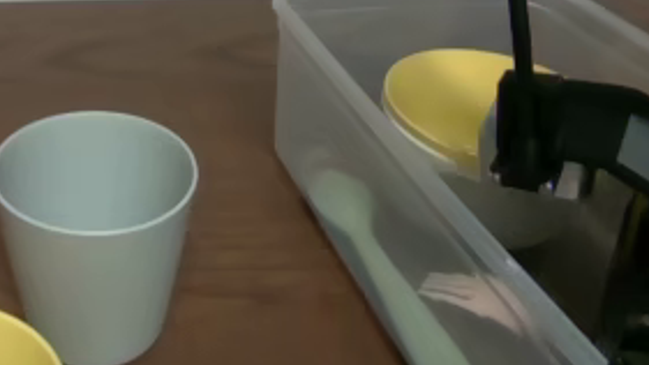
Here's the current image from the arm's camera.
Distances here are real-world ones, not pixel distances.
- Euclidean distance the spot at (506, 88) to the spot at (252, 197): 18 centimetres
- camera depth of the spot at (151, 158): 30 centimetres
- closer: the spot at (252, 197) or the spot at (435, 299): The spot at (435, 299)
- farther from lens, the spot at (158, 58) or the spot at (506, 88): The spot at (158, 58)
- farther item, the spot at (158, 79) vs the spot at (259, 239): The spot at (158, 79)
